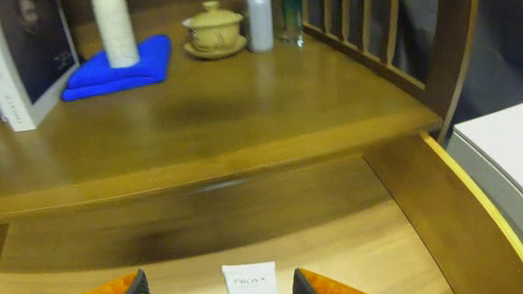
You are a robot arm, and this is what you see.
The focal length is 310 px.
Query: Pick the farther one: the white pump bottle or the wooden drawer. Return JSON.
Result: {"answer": "white pump bottle"}
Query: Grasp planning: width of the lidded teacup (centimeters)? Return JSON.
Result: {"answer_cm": 7}
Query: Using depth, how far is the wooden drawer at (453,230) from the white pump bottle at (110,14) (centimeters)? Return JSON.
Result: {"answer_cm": 46}
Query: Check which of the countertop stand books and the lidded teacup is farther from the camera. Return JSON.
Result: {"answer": "lidded teacup"}
